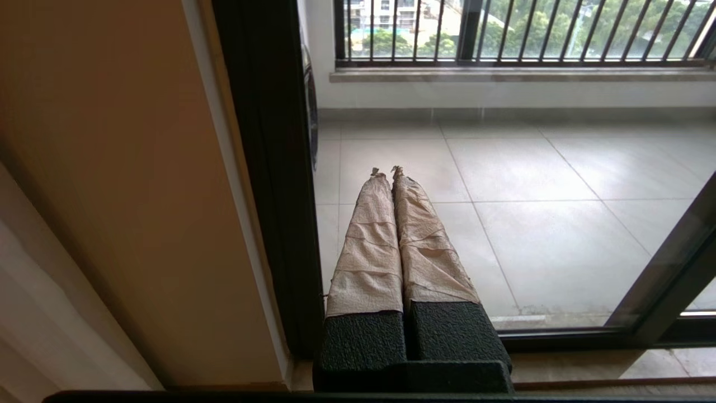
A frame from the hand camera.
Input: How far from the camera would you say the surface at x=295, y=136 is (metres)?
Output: 0.553 m
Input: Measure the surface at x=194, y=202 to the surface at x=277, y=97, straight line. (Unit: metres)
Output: 0.186 m
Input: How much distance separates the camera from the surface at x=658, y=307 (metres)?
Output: 0.933 m
